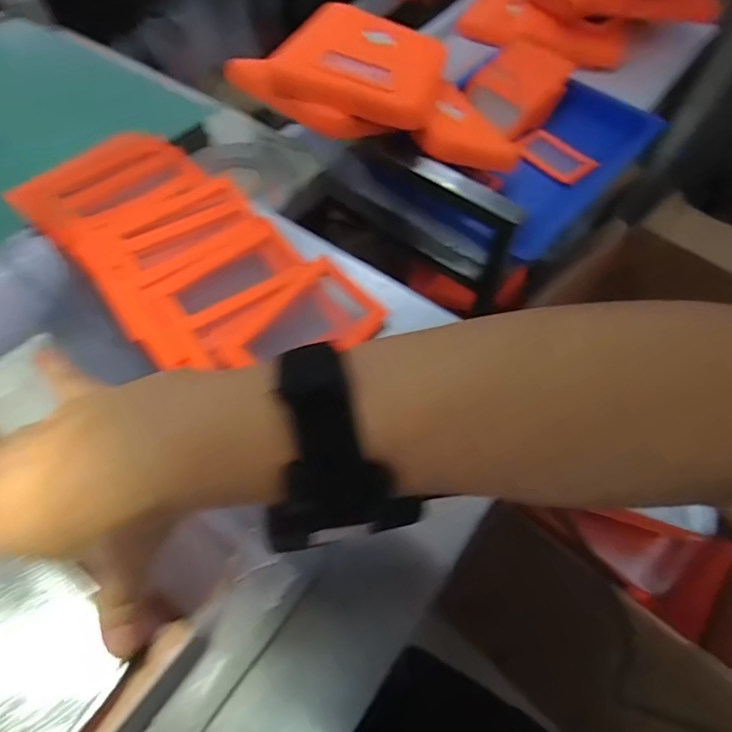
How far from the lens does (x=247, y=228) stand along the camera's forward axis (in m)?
0.36

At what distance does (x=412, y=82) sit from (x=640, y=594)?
0.59 m

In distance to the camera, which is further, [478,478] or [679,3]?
[679,3]

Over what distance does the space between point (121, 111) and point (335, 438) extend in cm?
45.1

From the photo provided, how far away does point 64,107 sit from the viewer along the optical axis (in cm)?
44.3

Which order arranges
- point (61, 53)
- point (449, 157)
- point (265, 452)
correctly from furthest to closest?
1. point (449, 157)
2. point (61, 53)
3. point (265, 452)

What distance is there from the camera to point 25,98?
42.7cm

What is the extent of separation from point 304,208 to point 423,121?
409mm

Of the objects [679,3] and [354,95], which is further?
[679,3]

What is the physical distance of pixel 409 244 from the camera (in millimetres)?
672

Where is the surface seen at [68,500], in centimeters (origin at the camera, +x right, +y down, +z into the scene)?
(-10.2, 4.6, 17.5)

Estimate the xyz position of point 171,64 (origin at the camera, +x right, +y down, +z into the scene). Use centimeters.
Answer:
(-39.3, -60.7, 102.8)

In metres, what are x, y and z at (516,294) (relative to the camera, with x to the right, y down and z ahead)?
(0.241, -0.115, 0.813)

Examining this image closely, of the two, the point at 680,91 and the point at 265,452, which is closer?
the point at 265,452

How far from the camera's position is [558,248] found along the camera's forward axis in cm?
90.9

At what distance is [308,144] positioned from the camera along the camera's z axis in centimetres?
64.4

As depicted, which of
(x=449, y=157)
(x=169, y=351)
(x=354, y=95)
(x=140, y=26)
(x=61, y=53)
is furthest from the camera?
(x=140, y=26)

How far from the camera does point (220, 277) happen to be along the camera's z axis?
34.3 centimetres

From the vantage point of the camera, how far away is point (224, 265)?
1.134 feet

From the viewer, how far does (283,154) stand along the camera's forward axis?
62.2 centimetres

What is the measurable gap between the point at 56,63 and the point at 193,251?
24.4 centimetres

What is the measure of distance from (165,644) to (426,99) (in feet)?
1.92

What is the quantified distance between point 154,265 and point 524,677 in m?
0.81
